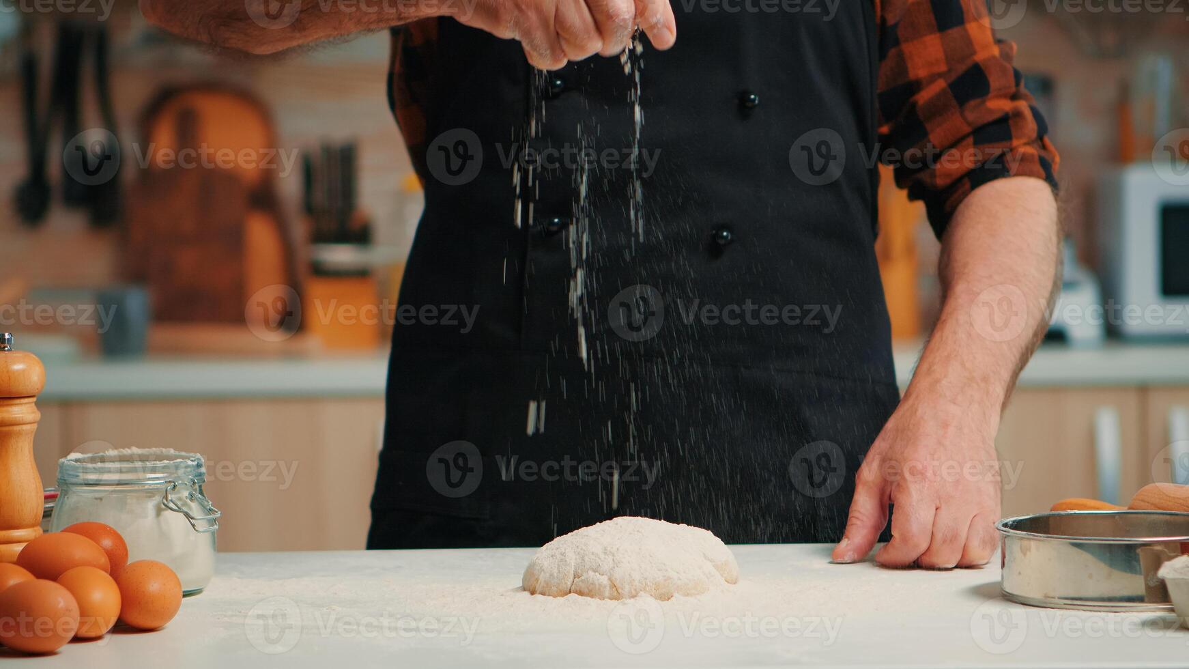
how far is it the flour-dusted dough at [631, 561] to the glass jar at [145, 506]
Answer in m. Somewhere around 0.332 m.
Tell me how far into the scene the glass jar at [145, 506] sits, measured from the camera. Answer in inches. Approximately 47.4 in.
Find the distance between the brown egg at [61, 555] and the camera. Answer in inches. Maybe 43.6 in.
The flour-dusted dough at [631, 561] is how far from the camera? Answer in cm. The depth is 119.2 cm.
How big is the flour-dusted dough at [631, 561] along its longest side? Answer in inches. Estimated 5.6 in.
